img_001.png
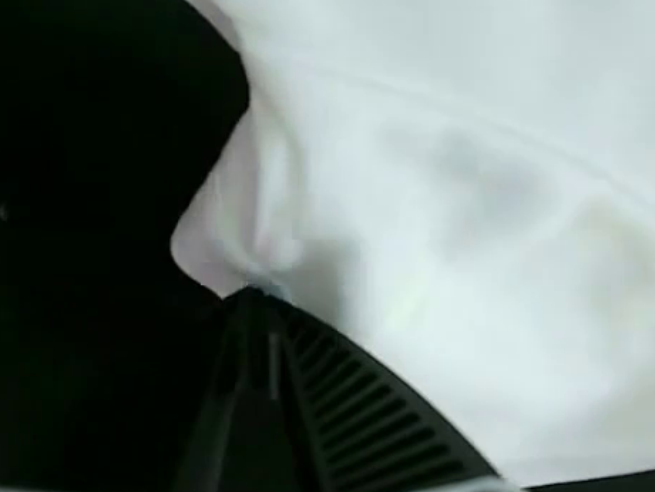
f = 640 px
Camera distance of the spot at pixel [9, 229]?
Roughly 5.5 inches from the viewpoint.
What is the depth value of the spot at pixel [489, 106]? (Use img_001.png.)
Around 4.5 inches.
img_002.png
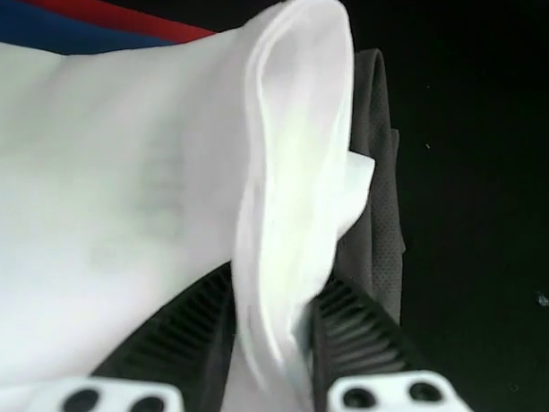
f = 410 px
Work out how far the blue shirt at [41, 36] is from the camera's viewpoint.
Roughly 7.6 inches.
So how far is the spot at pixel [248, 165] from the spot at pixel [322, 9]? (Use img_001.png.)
Looks like 1.3 inches.
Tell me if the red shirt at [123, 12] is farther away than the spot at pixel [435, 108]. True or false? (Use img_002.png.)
false
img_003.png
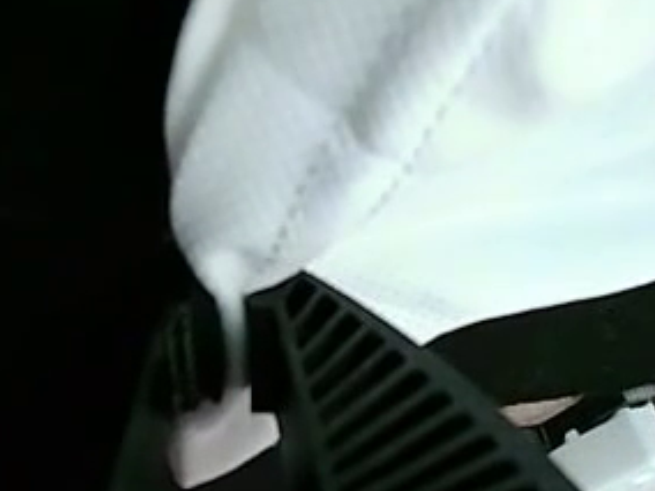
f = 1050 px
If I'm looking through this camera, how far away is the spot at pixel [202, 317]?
The camera is 4.9 inches from the spot at pixel [202, 317].
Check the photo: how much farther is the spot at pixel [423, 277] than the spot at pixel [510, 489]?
Around 2.9 inches deeper.
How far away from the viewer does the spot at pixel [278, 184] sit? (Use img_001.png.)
Depth: 4.8 inches.
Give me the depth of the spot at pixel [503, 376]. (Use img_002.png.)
I'd say 10.0 inches.
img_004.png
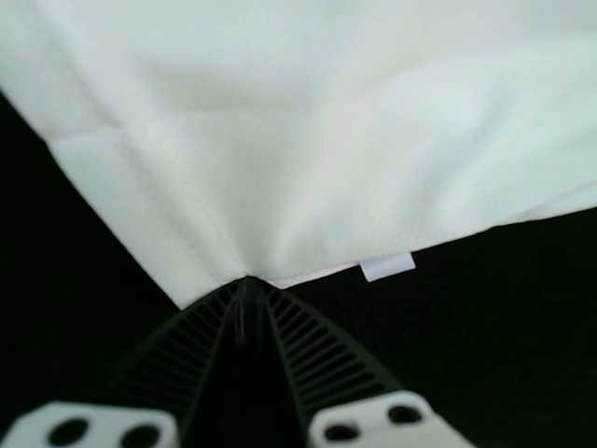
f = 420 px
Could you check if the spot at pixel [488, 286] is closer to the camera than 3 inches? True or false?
false
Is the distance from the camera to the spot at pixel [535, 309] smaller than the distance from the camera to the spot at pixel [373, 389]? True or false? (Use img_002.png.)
false
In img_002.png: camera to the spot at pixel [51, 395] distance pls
Close to 2.8 inches.
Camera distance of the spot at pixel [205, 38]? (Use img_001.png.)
It's roughly 4.3 inches from the lens.
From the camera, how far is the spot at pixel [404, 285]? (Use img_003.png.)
That's 6.4 inches.
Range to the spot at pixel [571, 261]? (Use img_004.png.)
6.0 inches, roughly.
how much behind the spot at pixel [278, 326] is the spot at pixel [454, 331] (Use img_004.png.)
by 1.6 inches
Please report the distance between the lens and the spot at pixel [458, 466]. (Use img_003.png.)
The spot at pixel [458, 466] sits about 3.7 inches away.
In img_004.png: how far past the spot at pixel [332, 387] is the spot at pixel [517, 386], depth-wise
Depth difference is 2.7 inches.
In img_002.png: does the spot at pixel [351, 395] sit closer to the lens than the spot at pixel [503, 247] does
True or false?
true
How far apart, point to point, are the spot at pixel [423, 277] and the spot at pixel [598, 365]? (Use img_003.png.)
approx 2.9 inches
